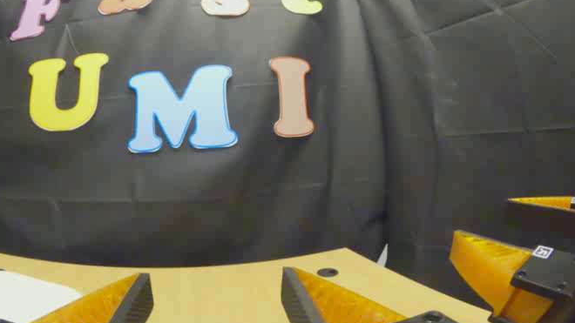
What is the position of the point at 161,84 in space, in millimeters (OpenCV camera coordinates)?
(-432, -311, 858)

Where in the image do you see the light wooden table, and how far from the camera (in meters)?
[199,288], 0.556 meters

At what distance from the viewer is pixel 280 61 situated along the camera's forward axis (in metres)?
0.990

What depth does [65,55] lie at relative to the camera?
73.5 cm

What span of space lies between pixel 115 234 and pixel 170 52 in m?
0.788

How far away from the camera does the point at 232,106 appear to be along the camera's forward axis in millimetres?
936

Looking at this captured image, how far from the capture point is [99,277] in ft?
1.668

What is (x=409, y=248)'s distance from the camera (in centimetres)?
89.5

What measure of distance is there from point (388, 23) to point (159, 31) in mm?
922

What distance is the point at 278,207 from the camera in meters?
0.983

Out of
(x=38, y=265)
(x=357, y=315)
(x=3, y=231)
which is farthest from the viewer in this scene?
(x=3, y=231)

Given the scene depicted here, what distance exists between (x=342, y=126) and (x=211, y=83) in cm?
51.7

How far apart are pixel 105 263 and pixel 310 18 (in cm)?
138.5

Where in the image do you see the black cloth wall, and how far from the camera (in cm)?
(180, 211), 87.8 cm

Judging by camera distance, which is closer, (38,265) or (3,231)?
(38,265)

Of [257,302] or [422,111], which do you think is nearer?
[257,302]

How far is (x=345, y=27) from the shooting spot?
1035mm

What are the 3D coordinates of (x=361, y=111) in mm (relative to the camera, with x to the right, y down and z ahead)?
(294, -210, 1039)

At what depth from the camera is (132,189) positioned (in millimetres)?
827
